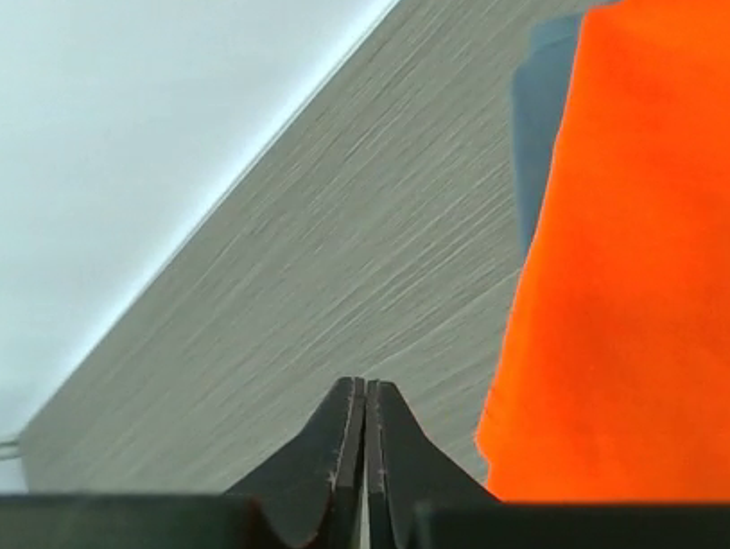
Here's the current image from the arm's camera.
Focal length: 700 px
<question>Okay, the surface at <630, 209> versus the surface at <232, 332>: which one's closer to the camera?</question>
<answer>the surface at <630, 209></answer>
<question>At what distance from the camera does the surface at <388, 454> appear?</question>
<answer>roughly 9.7 cm</answer>
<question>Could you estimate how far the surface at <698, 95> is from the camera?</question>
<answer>roughly 18.3 cm</answer>
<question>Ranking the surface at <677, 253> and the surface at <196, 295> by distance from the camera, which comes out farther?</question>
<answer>the surface at <196, 295></answer>
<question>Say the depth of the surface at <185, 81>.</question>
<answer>roughly 49.0 cm</answer>
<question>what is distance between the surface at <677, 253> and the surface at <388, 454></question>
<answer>roughly 11.7 cm</answer>
